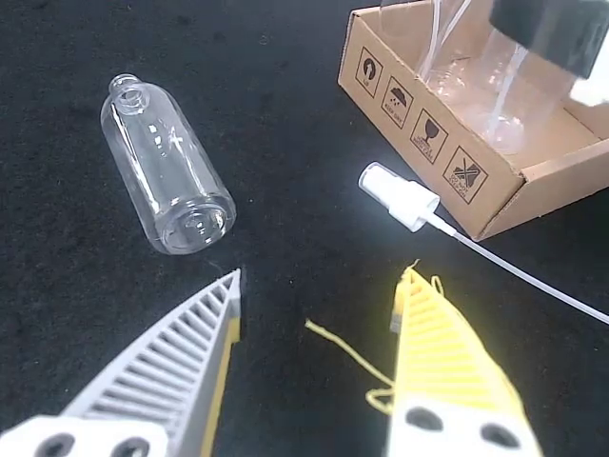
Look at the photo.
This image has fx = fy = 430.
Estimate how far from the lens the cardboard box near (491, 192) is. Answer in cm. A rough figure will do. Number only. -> 21
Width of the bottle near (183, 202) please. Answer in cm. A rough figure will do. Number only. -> 4
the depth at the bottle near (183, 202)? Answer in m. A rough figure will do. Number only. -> 0.19
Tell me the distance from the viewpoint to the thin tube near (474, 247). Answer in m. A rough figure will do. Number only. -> 0.23
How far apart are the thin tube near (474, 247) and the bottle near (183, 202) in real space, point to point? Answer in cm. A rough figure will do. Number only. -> 15
